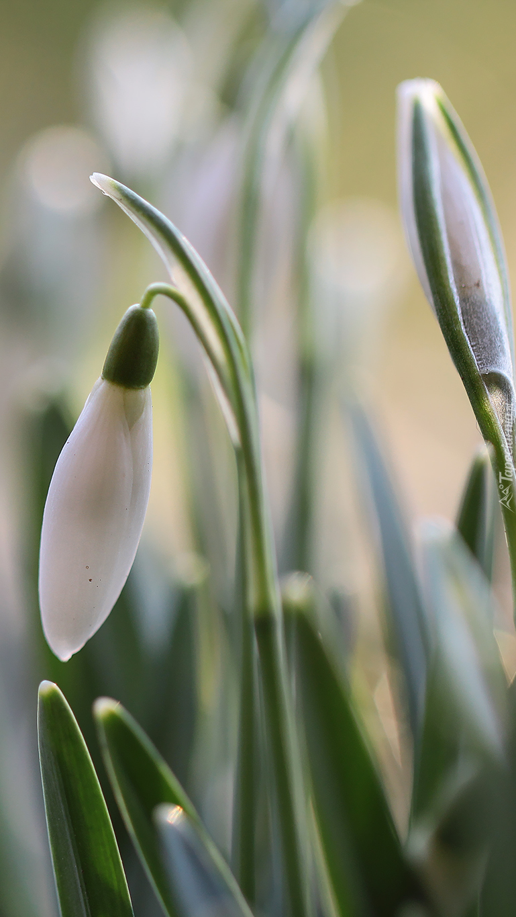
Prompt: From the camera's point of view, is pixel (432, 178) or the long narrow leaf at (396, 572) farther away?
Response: The long narrow leaf at (396, 572)

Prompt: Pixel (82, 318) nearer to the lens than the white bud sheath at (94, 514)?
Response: No

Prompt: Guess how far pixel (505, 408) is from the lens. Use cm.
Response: 7.0 cm

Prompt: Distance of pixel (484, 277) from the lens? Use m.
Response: 0.073 m

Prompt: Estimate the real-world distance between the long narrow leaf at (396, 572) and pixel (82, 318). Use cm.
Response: 6.7 cm

